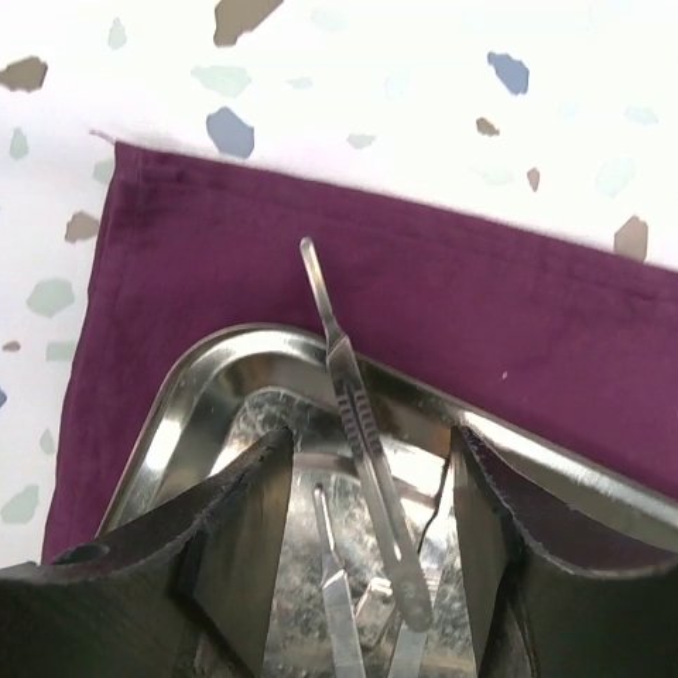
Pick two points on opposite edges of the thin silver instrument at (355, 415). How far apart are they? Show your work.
Real size ≈ 13.8 cm
Edge pixels: (301, 241), (422, 631)
Size in the image = √((422 − 301)² + (631 − 241)²) = 408 px
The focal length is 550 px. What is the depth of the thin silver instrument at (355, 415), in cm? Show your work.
Distance = focal length × real size ÷ size in the image = 550 × 13.8 ÷ 408 = 18.6 cm
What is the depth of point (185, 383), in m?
0.169
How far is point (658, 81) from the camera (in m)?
0.172
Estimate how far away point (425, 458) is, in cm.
18.2
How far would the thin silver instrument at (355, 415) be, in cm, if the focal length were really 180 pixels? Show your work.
Distance = focal length × real size ÷ size in the image = 180 × 13.8 ÷ 408 = 6.1 cm
